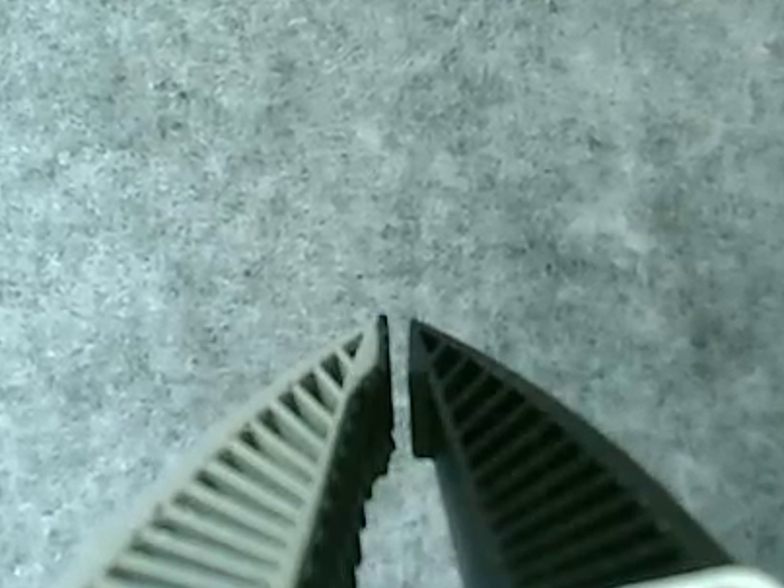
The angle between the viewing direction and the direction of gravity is 15°.
